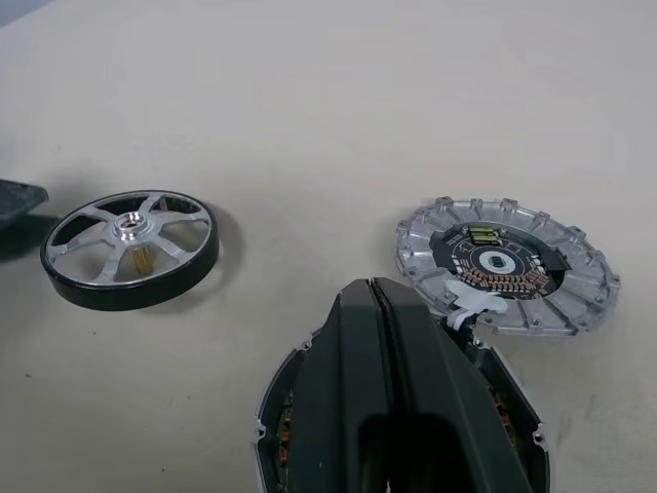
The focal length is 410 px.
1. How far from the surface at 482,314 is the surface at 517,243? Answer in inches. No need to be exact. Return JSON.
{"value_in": 2}
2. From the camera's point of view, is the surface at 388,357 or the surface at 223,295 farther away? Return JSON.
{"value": "surface at 223,295"}
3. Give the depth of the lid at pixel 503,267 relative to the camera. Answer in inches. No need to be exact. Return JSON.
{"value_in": 7}
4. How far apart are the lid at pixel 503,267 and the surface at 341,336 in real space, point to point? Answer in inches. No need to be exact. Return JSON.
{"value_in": 5}
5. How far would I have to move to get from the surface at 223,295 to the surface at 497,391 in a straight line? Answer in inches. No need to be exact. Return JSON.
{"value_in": 5}
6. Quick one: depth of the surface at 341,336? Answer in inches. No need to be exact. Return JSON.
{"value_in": 3}
